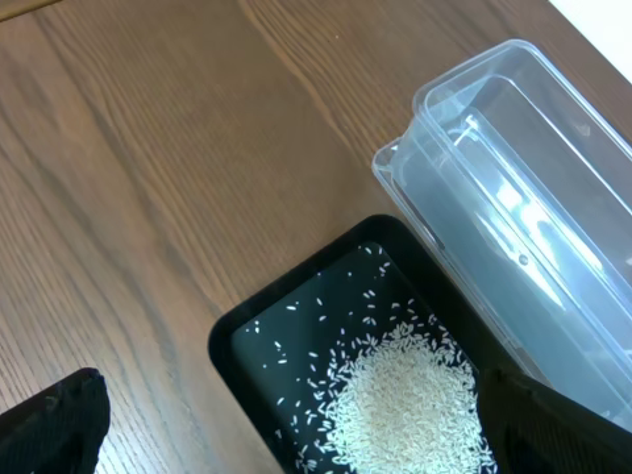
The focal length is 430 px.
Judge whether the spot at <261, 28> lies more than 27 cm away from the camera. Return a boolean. True
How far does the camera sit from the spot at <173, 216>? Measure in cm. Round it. Roughly 36 cm.
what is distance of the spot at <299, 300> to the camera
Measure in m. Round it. Roughly 0.36 m.
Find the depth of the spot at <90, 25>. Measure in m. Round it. Roughly 0.41 m.
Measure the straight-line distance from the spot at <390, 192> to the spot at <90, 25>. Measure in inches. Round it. Roughly 13 in.
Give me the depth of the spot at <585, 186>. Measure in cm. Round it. Roughly 38 cm.
